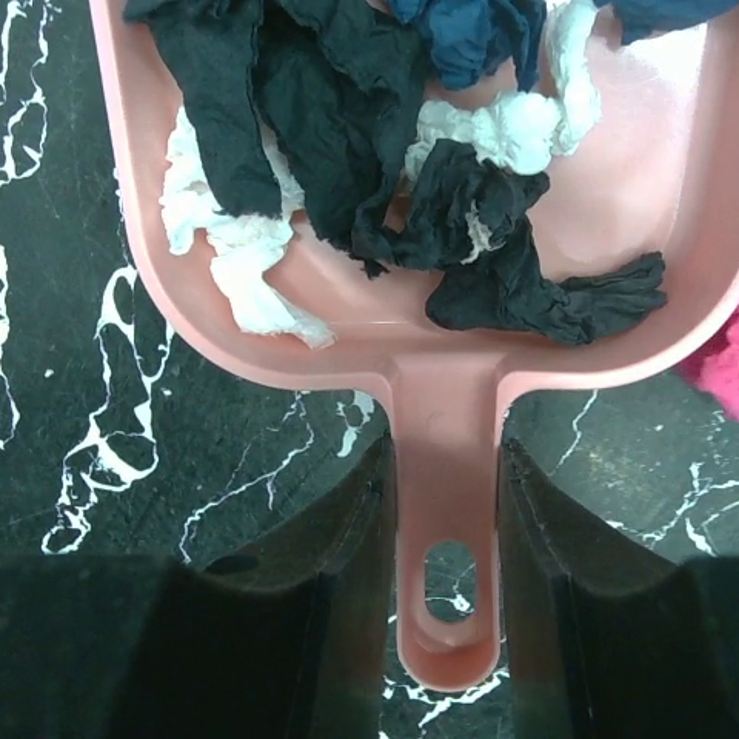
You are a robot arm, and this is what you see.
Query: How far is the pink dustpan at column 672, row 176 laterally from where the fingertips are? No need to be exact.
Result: 2 inches to the right
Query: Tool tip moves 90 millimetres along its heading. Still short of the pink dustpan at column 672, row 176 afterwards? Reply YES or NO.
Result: NO
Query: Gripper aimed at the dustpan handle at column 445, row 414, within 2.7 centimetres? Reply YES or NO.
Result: YES
